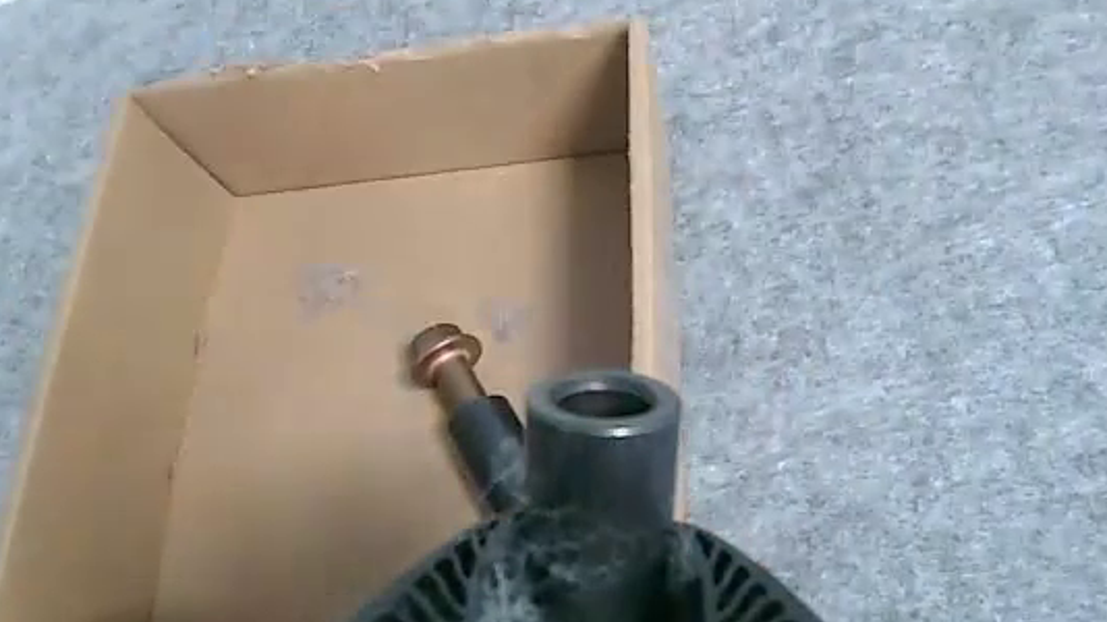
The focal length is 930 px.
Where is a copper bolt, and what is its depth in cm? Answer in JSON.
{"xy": [442, 353], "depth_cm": 25.6}
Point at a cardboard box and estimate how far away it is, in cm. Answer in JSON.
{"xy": [235, 471], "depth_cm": 26.5}
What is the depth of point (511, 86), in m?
0.27
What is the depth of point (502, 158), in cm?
29.6
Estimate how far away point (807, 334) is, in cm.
25.8
